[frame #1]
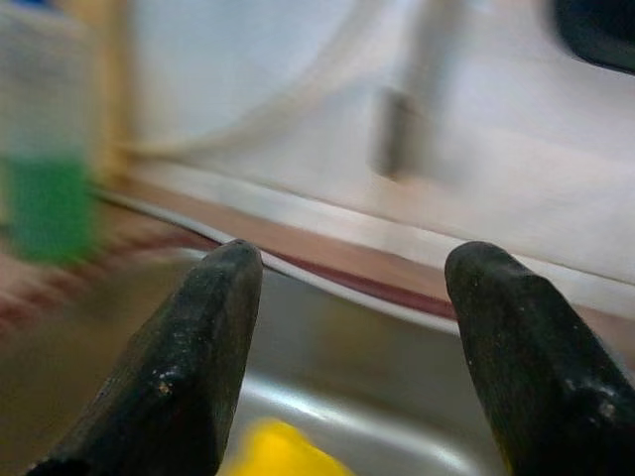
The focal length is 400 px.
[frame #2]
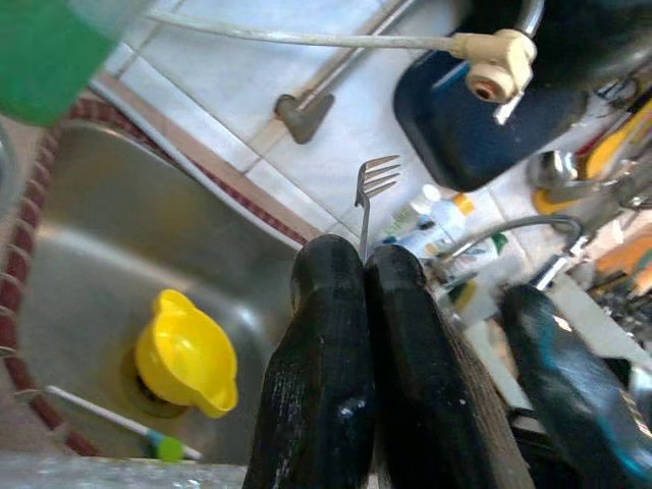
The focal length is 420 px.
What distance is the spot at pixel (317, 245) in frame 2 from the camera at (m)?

0.099 metres

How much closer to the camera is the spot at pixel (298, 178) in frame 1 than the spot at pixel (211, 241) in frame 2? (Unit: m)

0.096 metres

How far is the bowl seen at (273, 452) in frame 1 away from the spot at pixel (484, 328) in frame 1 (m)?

0.291 metres

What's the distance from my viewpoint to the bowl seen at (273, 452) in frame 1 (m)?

0.317 metres

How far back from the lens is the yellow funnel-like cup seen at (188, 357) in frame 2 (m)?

0.453 metres

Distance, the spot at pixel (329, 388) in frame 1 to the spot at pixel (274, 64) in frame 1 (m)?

0.324 metres

